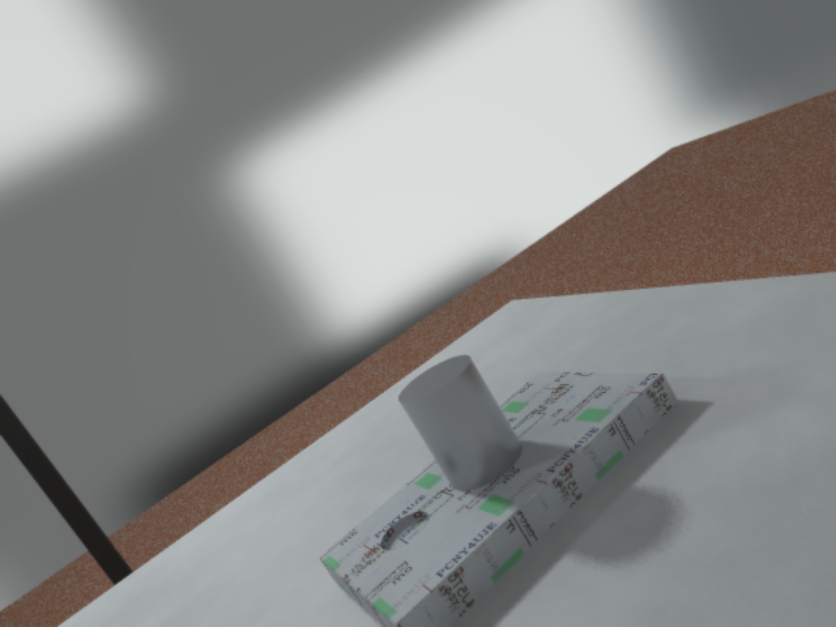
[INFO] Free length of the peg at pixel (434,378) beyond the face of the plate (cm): 4.1
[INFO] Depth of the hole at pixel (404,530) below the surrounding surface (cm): 0.3
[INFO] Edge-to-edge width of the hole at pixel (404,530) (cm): 2.1
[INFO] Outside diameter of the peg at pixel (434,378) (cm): 3.3
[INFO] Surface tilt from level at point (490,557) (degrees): 90
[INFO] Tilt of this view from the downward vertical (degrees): 80
